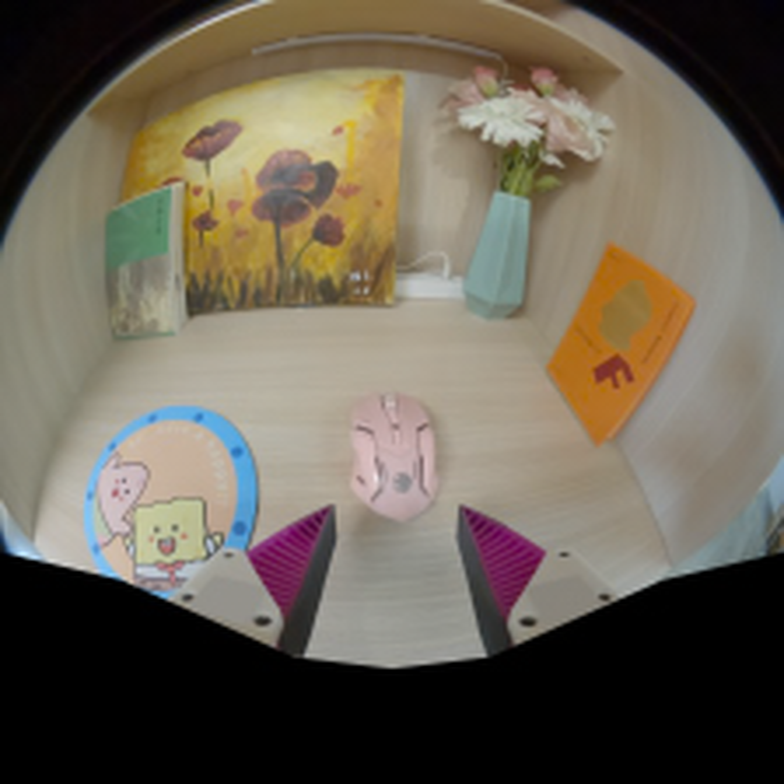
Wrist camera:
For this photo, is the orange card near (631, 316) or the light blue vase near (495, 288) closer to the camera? the orange card
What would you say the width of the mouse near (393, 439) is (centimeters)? around 5.6 centimeters
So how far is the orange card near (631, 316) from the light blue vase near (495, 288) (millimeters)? around 212 millimeters
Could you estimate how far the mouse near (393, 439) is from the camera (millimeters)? around 223 millimeters
